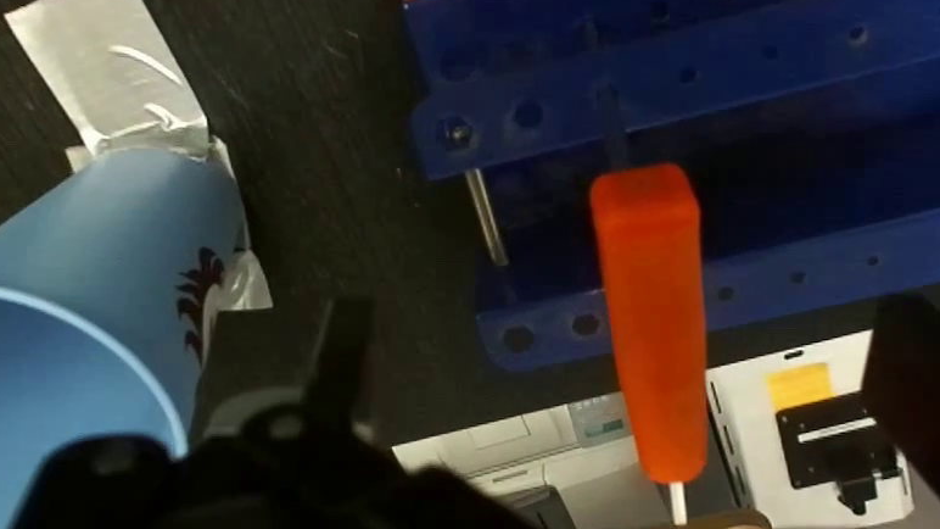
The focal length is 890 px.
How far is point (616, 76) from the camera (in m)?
0.209
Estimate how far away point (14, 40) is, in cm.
30.5
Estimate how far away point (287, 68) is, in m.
0.306
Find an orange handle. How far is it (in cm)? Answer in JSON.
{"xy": [645, 207], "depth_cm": 13.9}
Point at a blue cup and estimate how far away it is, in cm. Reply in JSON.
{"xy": [28, 354], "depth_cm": 27.5}
